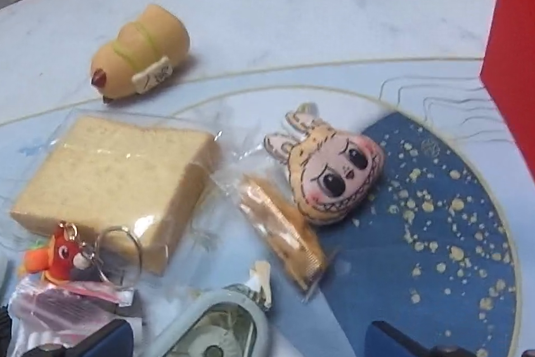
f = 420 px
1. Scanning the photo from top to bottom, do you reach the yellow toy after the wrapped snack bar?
no
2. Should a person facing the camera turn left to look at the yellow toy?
no
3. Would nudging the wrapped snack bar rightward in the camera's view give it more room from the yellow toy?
yes
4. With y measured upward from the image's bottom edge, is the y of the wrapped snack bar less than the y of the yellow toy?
yes
